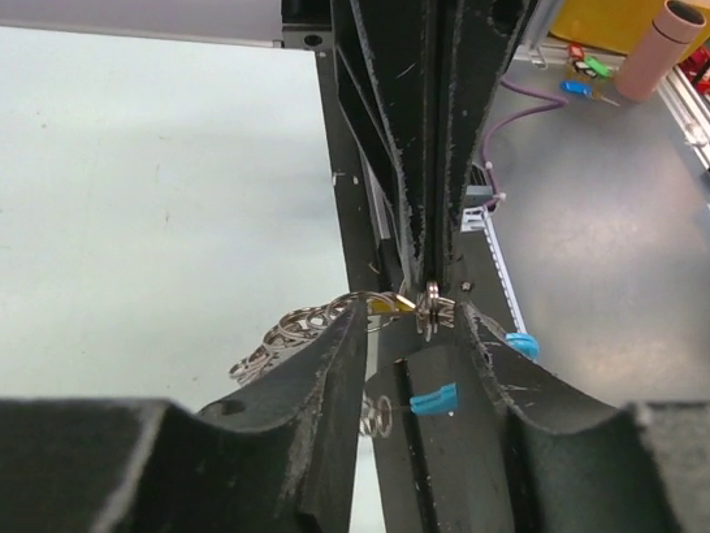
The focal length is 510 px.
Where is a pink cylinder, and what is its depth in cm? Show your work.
Pixel: (676, 25)
Edge pixels: (641, 39), (675, 63)
Span in the image = √((675 − 641)² + (63 − 39)²) = 42 px
Physical span ≈ 6.0 cm
Distance from the camera = focal length × physical span / span in the image = 510 × 6.0 / 42 = 72.9 cm
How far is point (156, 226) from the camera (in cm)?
47.4
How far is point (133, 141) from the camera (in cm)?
52.1
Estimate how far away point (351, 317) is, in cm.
13.1
